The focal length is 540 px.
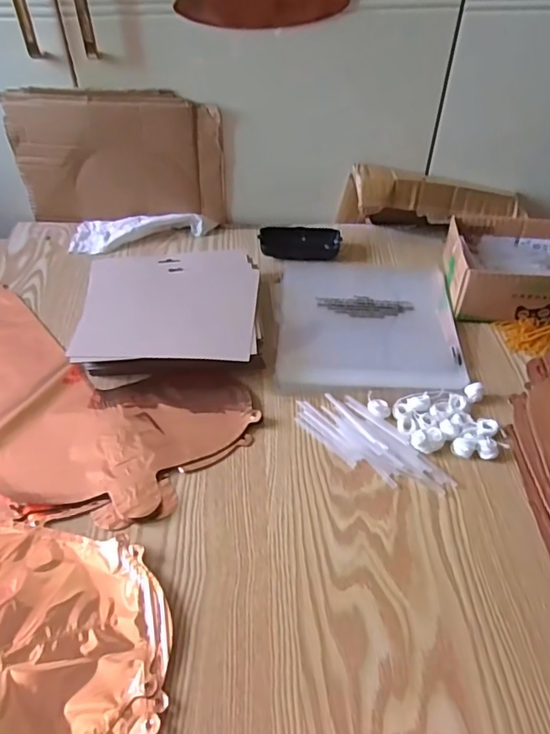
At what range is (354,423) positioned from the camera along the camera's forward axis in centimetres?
53.9

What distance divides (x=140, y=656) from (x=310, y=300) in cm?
44.2

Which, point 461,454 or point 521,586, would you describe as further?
point 461,454

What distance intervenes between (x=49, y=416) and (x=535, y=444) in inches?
19.16

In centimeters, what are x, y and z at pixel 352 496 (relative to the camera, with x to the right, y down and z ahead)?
(7.0, 11.8, 49.1)

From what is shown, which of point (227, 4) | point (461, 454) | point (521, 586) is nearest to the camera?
point (521, 586)

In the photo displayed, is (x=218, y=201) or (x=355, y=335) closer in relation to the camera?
(x=355, y=335)

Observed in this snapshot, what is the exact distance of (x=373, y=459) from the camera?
1.689ft

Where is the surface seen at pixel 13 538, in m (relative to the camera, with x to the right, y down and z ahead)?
(-0.224, 0.148, 0.456)

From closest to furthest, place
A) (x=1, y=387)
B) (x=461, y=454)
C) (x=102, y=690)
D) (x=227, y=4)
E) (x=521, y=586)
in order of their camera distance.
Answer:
1. (x=102, y=690)
2. (x=521, y=586)
3. (x=461, y=454)
4. (x=1, y=387)
5. (x=227, y=4)

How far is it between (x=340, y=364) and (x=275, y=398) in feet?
0.29

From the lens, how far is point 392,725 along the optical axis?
1.191ft

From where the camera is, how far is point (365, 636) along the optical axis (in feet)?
1.33

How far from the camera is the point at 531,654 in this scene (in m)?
0.40

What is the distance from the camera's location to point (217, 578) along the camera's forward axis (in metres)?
0.44

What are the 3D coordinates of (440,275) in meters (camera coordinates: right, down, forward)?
(0.218, -0.120, 0.723)

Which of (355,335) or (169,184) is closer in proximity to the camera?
(355,335)

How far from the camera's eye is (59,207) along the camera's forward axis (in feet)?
2.65

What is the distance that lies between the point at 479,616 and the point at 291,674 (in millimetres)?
153

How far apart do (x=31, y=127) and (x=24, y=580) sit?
0.58 meters

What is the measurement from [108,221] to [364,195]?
37.0cm

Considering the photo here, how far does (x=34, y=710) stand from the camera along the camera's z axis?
36.2 cm

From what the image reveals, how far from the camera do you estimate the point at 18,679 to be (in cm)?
37.6
